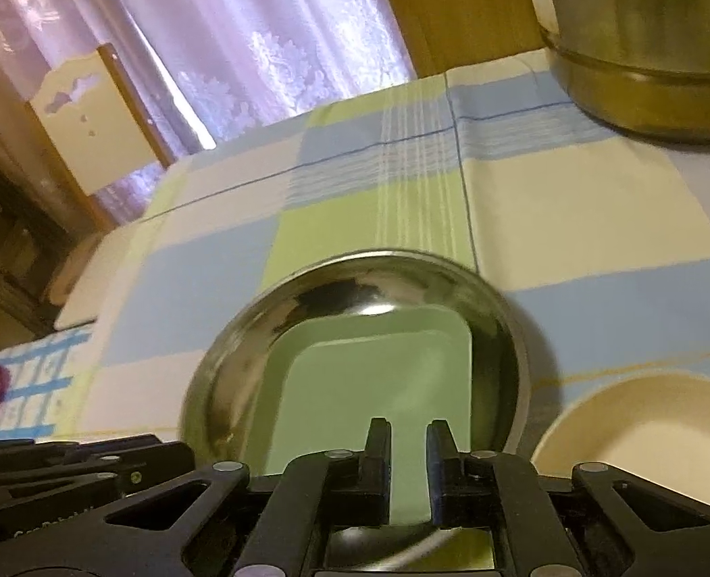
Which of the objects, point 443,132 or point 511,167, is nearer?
point 511,167

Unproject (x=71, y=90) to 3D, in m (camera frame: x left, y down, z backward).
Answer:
(0.823, -0.566, -1.200)

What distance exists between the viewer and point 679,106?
0.299m

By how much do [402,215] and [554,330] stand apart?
0.173 m

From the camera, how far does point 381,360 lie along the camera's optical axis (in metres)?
0.319

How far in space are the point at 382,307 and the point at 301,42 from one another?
132.2 cm

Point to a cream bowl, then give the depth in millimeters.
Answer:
(665, 445), 207 millimeters

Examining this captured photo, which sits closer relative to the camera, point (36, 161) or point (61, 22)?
point (61, 22)

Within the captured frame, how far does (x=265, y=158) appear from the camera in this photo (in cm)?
57.9

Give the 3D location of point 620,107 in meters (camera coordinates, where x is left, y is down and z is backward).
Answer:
(-0.206, -0.146, -0.341)

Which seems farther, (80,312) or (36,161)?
(36,161)

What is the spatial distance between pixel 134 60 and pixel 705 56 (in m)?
1.548

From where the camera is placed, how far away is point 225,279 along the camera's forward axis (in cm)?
44.8

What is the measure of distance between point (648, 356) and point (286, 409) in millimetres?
226

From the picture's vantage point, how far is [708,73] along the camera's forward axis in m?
0.266

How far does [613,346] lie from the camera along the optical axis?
0.260 m

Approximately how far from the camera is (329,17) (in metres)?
1.334

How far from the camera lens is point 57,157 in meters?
1.354
